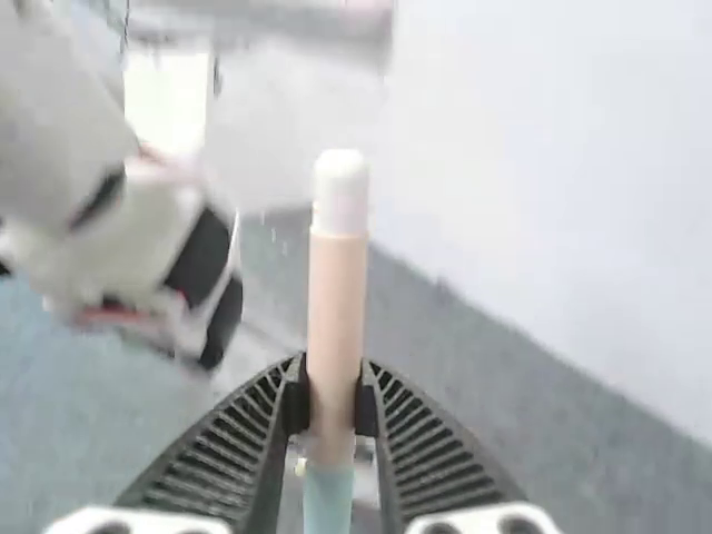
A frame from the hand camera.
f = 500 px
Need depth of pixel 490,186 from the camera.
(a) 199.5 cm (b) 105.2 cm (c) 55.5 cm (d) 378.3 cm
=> (c) 55.5 cm
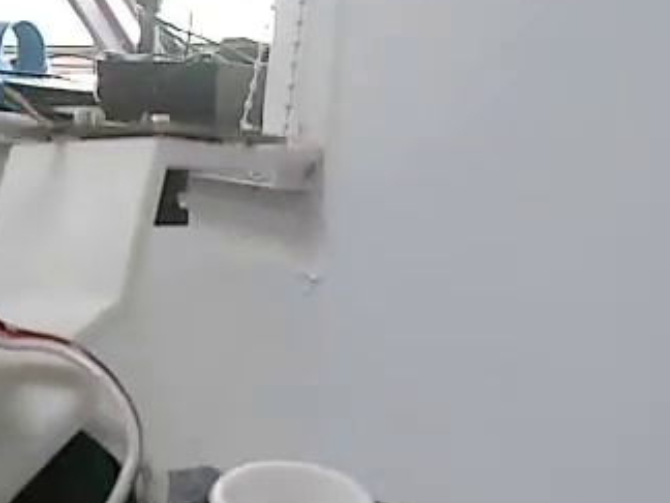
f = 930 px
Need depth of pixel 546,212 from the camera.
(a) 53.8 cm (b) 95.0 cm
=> (a) 53.8 cm
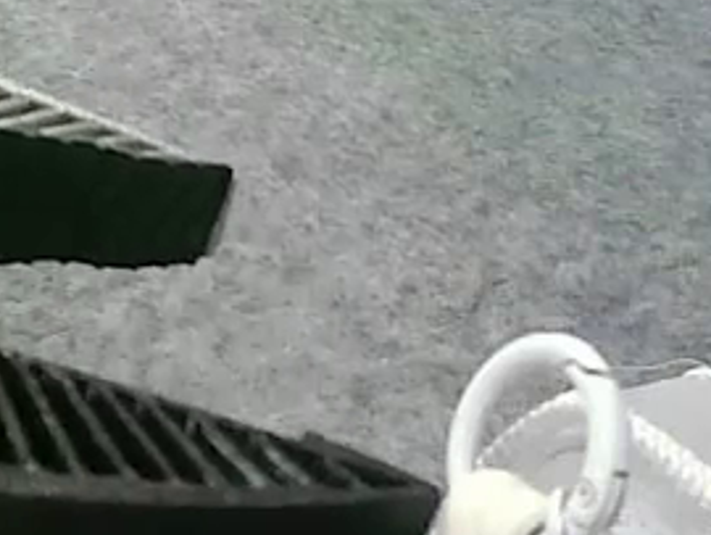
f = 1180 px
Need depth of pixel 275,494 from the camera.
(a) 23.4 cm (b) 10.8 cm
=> (b) 10.8 cm
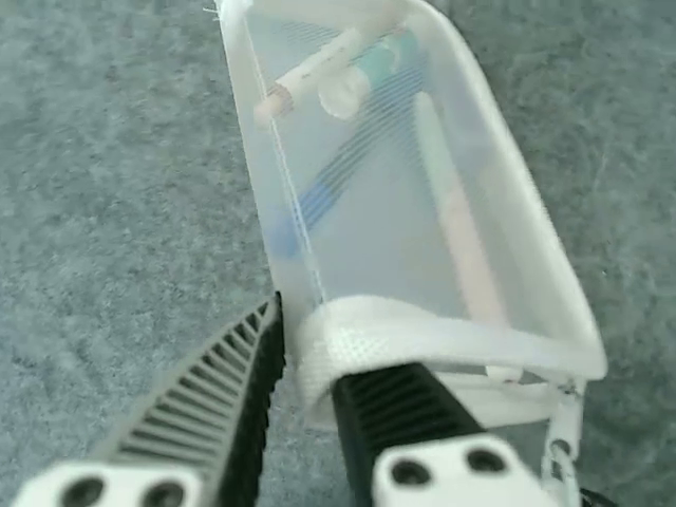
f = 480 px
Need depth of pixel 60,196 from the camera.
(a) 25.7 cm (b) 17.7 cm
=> (a) 25.7 cm
